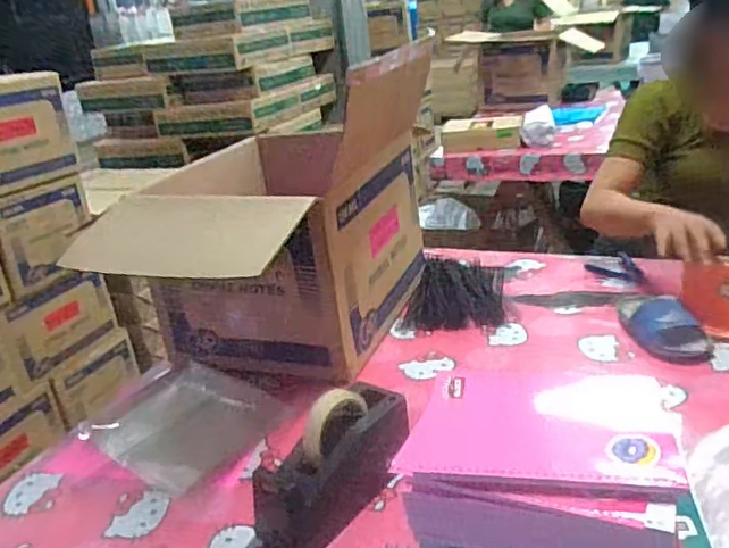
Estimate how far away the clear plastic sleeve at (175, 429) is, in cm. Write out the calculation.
Edges: (85, 431), (290, 412)
Physical size ≈ 29.6 cm
Size in pixels = √((290 - 85)² + (431 - 412)²) = 206 px
Focal length ≈ 650 px
Distance from the camera = focal length × physical size / size in pixels = 650 × 29.6 / 206 = 93.4 cm
